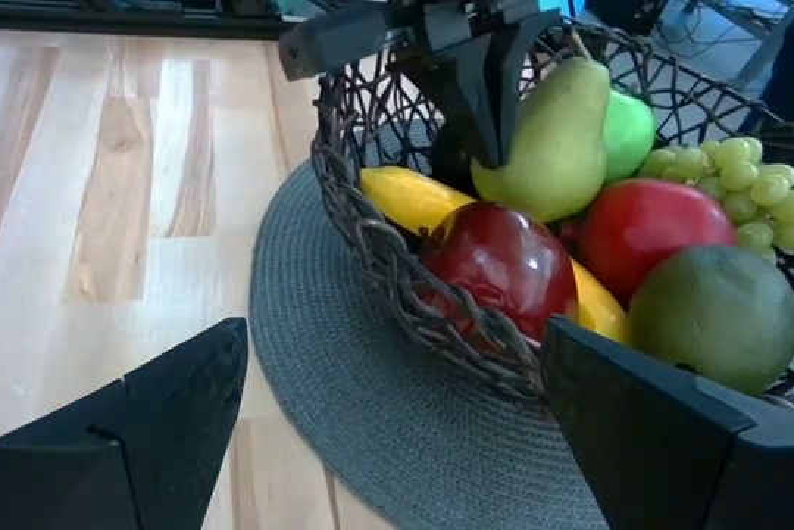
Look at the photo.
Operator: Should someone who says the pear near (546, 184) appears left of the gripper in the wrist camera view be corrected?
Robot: yes
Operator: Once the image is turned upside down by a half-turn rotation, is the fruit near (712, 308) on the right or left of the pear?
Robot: left
